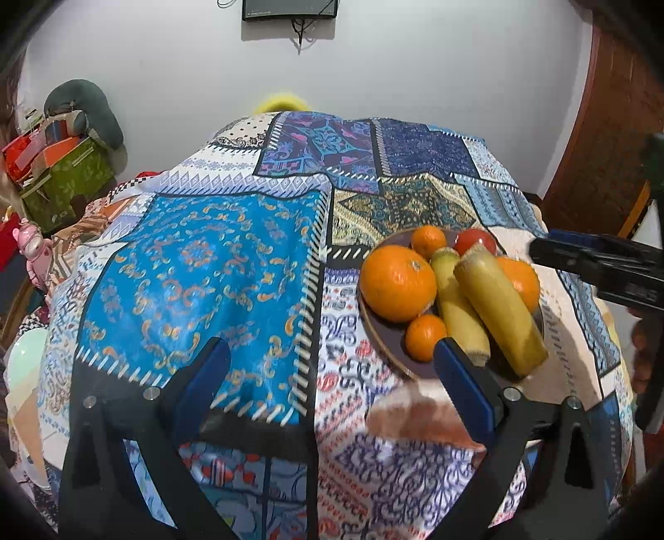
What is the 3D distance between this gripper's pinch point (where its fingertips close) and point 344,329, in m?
0.061

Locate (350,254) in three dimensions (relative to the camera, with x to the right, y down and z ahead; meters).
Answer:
(0.018, -0.013, 0.256)

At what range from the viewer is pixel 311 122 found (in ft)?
1.445

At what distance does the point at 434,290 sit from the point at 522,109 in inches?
70.29

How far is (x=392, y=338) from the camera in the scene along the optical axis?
0.600 feet

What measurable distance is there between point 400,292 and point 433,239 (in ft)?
0.298

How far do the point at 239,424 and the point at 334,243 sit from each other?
0.195 m

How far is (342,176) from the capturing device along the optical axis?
372mm

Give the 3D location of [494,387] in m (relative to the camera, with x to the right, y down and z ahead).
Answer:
(0.056, 0.041, 0.068)

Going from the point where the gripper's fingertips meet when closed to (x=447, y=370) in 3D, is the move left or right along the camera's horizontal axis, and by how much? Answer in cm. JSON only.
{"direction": "right", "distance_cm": 4.8}

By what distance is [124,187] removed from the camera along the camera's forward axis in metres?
0.534

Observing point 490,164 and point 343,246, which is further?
point 490,164

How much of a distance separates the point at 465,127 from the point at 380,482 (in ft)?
5.296

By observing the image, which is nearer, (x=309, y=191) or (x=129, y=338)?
(x=129, y=338)

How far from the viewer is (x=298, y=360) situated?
16.9 centimetres

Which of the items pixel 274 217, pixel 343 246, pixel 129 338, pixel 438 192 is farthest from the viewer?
pixel 438 192

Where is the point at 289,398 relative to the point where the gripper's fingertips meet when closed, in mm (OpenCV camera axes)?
(-30, 56, 29)

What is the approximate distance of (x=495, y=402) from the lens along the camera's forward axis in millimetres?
61

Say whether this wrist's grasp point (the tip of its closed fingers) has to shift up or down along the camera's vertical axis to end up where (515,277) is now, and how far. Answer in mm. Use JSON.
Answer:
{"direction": "up", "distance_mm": 26}

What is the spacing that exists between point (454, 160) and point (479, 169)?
5.9 cm

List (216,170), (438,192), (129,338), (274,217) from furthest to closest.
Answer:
1. (438,192)
2. (216,170)
3. (274,217)
4. (129,338)

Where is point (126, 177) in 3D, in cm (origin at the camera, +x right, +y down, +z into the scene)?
(-118.3, -51.6, 103.3)

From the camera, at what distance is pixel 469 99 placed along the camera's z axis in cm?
104.2

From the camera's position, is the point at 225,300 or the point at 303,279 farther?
the point at 303,279

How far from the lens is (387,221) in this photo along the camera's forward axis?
1.048 feet

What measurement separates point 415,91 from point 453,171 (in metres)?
0.958

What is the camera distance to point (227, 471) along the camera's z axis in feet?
0.358
